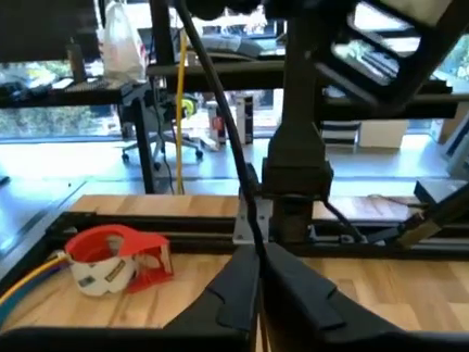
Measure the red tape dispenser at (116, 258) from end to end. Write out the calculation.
Actual size ≈ 12.0 cm
Opposite edges: (70, 264), (168, 253)
Size in the image = sqrt((168 - 70)^2 + (264 - 253)^2) = 99 px
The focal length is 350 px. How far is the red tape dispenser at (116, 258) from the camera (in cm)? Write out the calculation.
Distance from the camera = focal length * actual size / size in the image = 350 * 12.0 / 99 = 42.4 cm
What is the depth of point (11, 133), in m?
3.481
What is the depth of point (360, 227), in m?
0.512
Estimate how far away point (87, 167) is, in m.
3.081
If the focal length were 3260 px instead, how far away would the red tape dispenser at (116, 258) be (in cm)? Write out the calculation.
Distance from the camera = focal length * actual size / size in the image = 3260 * 12.0 / 99 = 395.2 cm
